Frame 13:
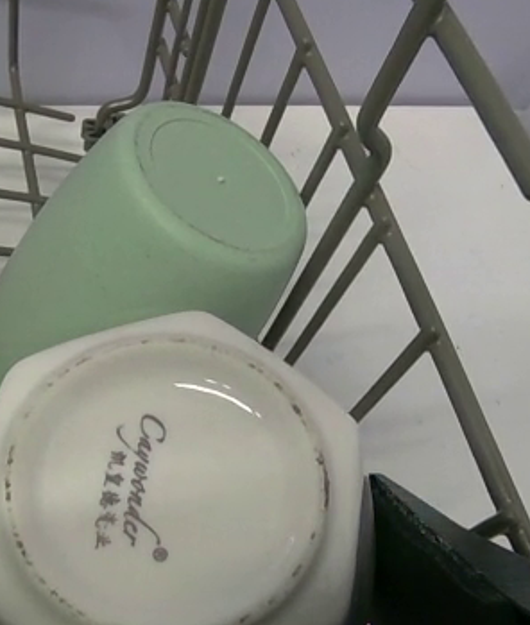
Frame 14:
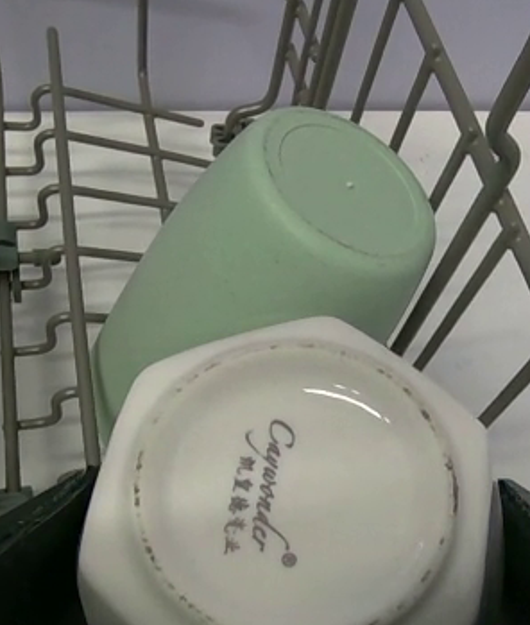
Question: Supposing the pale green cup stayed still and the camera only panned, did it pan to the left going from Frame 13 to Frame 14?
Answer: Yes.

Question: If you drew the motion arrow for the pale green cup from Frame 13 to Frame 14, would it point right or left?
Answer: Right.

